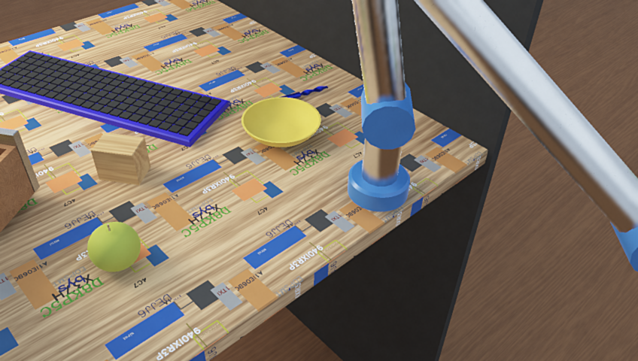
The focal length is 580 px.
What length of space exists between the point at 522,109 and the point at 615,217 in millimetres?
161

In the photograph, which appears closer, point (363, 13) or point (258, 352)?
point (363, 13)

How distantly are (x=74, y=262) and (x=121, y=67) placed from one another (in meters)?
0.49

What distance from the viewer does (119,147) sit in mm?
832

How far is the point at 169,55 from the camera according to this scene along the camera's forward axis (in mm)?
1151

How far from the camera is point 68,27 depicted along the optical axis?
1.23 meters

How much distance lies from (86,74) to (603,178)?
86.8 cm

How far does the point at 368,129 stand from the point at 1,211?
1.596 feet

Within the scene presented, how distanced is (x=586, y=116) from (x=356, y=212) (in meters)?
2.24

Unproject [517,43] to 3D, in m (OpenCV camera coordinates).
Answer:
(0.207, -0.143, 0.607)

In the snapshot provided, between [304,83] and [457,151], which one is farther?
[304,83]

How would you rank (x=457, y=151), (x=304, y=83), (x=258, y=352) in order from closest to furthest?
(x=457, y=151)
(x=304, y=83)
(x=258, y=352)

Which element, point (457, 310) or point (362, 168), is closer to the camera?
point (362, 168)

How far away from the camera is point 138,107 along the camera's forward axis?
0.98 m

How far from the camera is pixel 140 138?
2.790ft

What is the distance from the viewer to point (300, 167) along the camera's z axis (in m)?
0.90

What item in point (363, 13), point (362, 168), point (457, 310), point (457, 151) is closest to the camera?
point (363, 13)

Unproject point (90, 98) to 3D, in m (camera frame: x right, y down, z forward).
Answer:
(-0.392, -0.141, 0.998)

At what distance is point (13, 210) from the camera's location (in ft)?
2.55

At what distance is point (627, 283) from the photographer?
194.9cm

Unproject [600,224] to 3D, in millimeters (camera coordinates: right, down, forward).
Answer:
(1042, 163, 2158)

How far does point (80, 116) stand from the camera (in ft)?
3.23

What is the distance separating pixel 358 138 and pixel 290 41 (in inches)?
13.86
